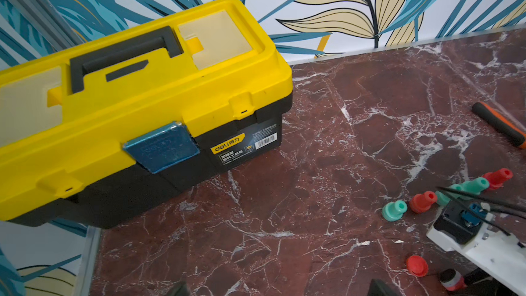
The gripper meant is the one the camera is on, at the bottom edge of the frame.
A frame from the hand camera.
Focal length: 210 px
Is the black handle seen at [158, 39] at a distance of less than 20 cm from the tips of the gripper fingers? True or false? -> False
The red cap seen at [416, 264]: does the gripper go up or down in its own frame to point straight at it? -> Down
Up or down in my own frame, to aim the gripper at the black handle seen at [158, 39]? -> Up
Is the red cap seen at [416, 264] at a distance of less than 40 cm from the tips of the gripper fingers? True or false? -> True
